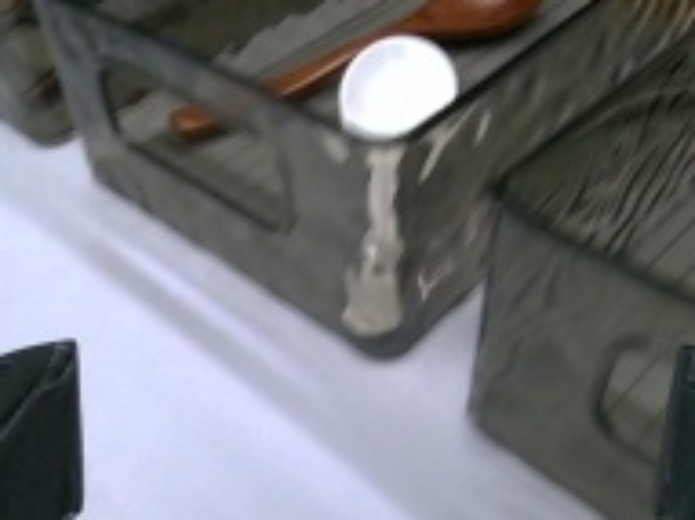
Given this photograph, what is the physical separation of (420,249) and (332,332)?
4.3cm

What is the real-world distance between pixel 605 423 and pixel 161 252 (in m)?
0.16

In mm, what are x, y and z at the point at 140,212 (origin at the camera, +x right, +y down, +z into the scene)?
(-75, -17, 283)

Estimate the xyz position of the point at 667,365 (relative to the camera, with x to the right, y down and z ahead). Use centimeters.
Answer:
(5.9, 2.0, 15.0)

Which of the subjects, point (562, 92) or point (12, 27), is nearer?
point (562, 92)

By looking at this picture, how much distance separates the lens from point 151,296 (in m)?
0.25

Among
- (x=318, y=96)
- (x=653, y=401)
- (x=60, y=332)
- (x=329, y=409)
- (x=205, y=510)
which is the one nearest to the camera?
(x=653, y=401)

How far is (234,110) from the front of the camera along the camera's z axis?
0.676ft

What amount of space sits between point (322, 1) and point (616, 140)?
20.9 cm

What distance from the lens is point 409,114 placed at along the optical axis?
295 millimetres

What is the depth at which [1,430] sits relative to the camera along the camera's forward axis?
6.9 centimetres

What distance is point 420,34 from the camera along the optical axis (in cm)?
35.1

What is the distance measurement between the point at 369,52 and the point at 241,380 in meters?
0.15

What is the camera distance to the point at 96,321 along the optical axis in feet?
0.80

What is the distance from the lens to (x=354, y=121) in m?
0.29

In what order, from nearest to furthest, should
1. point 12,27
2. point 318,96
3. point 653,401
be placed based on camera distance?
1. point 653,401
2. point 12,27
3. point 318,96

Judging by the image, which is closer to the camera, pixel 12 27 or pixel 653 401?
pixel 653 401

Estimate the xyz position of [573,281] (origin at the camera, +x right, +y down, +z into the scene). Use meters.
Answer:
(0.043, 0.005, 0.155)

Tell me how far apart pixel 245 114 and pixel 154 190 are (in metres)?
0.07

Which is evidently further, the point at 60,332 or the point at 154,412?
the point at 60,332

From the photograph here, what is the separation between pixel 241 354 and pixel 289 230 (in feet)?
0.13

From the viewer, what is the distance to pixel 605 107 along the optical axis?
18.2 centimetres

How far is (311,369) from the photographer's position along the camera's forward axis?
0.746 ft
